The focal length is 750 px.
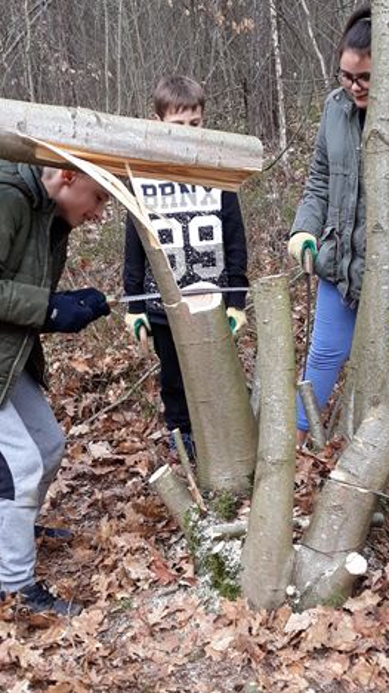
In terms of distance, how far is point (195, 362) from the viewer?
294cm

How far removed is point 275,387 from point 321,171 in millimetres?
1339

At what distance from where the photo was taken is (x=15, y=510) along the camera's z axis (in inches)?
123

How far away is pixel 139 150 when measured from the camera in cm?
267

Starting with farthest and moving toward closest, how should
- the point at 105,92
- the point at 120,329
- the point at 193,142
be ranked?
the point at 105,92
the point at 120,329
the point at 193,142

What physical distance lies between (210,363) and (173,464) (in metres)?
1.34

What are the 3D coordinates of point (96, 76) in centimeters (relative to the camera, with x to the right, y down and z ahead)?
(-100, -278, 806)

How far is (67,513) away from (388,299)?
209 cm

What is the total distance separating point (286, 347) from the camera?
9.16 feet

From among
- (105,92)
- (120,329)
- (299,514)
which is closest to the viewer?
(299,514)

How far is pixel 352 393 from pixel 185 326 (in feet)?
2.77

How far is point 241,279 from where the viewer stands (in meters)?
4.05

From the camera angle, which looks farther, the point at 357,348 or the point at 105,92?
the point at 105,92

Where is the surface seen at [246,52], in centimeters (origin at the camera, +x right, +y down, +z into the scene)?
(62, -344, 906)

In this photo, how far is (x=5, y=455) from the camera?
3080mm

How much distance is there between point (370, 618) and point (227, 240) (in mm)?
2012

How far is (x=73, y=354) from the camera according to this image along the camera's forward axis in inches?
222

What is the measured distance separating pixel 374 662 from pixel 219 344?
4.31 ft

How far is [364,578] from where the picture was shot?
2934 millimetres

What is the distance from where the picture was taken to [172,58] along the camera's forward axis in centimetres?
853

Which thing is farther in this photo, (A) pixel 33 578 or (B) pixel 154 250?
(A) pixel 33 578

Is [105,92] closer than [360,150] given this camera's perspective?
No

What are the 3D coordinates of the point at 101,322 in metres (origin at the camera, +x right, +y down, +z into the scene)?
(-0.71, -0.18, 5.85)
